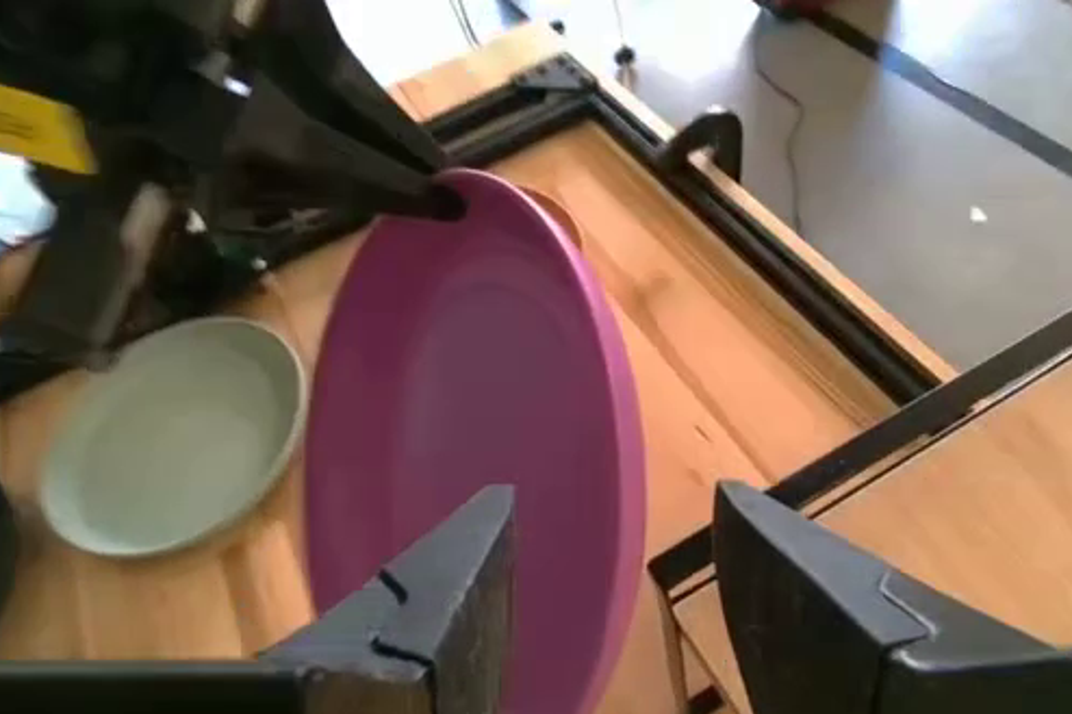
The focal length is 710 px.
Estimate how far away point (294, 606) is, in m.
0.42
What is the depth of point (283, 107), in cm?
19.2
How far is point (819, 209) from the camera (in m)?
1.73
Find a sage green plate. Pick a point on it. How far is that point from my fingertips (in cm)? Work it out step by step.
Where the fingertips would meet: pixel (617, 511), depth ~ 10.9 cm
Sage green plate: pixel (176, 441), depth ~ 49.3 cm
Ahead = object depth - fingertip depth = 49.3 - 10.9 = 38.4 cm
Right of the fingertips ~ -27.3 cm
Down from the fingertips ~ 1.7 cm
Total distance = sqrt(ahead**2 + right**2 + down**2) = sqrt(38.4**2 + (-27.3)**2 + 1.7**2) = 47.1 cm
